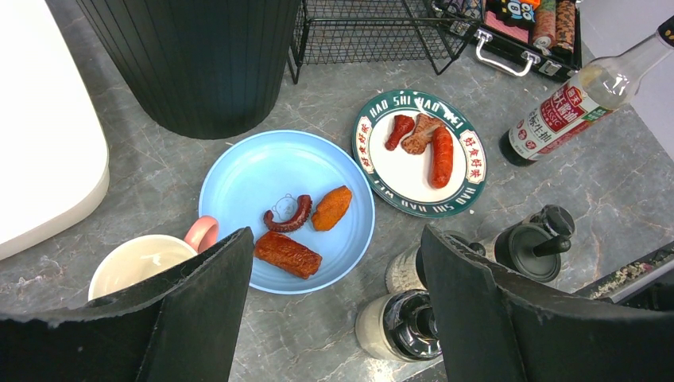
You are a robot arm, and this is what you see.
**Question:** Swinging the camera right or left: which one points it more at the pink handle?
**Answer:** Left

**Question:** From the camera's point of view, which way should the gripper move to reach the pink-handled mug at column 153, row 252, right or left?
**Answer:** Left

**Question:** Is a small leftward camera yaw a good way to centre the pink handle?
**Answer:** Yes

